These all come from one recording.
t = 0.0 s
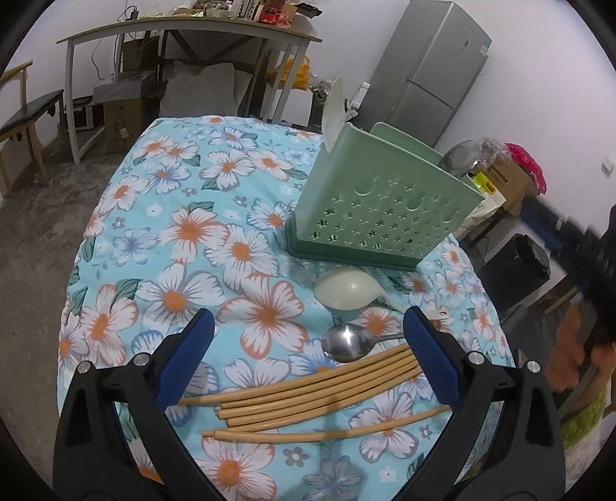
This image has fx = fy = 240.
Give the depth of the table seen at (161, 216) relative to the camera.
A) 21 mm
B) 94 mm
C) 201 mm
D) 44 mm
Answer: C
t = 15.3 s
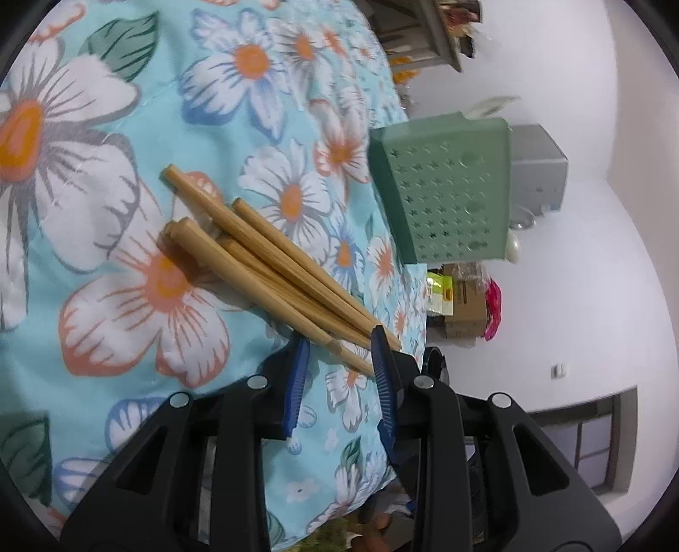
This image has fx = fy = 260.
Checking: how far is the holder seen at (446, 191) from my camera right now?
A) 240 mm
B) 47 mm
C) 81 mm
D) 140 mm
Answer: A
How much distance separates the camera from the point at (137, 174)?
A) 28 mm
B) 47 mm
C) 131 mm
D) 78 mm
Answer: B
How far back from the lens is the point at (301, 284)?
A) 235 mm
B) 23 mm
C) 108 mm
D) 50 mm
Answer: C
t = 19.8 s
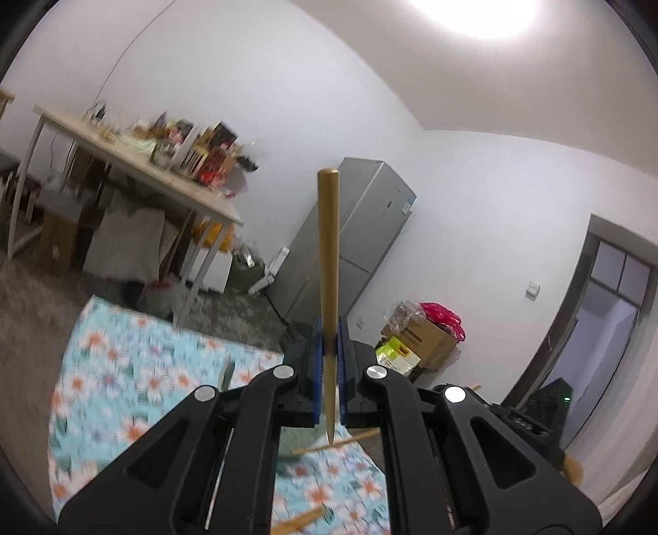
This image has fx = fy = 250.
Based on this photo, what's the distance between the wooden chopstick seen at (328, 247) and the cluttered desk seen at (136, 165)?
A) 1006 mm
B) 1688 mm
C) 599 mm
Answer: A
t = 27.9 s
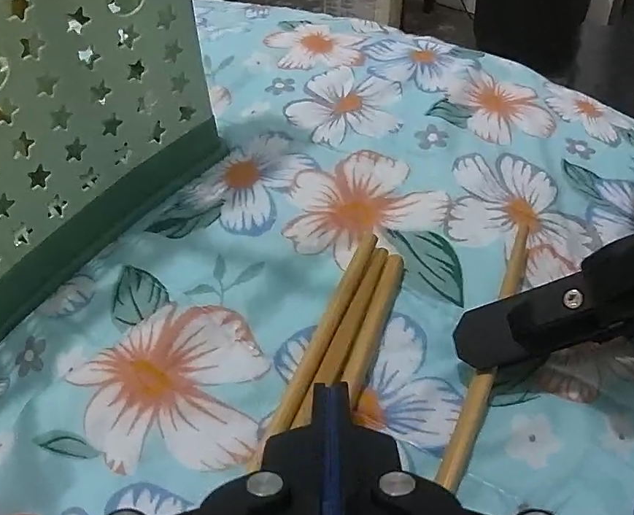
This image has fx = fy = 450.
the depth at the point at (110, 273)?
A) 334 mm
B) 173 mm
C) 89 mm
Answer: B
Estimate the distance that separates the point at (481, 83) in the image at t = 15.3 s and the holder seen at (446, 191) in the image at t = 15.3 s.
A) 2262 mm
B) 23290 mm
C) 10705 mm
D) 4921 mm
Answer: A
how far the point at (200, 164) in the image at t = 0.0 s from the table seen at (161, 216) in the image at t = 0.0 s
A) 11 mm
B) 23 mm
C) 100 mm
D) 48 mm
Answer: C
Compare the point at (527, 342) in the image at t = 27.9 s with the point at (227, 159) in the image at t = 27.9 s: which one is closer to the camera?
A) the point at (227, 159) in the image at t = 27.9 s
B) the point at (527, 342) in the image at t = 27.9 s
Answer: B
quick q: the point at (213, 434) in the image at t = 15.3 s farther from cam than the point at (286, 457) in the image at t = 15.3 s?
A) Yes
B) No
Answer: B
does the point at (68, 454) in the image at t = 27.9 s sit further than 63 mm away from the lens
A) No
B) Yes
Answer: B
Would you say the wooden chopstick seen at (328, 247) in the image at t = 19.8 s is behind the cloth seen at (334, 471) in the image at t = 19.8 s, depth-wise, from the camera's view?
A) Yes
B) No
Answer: B
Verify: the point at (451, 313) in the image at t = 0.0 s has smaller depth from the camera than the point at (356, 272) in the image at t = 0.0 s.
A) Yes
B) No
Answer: B
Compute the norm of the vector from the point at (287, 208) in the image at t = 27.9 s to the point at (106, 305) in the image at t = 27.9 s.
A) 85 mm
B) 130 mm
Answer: A
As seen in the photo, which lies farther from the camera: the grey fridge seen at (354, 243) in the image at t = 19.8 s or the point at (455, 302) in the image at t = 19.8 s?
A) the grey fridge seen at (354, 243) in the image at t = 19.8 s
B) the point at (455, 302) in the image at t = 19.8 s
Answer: A
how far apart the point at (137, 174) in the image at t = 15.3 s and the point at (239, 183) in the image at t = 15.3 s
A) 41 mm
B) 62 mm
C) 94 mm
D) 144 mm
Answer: A
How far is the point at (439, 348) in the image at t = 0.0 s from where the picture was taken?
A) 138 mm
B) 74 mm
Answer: B
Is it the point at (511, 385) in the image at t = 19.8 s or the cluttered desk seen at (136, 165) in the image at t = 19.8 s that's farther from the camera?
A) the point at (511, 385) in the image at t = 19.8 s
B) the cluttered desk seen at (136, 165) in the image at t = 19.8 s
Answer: A
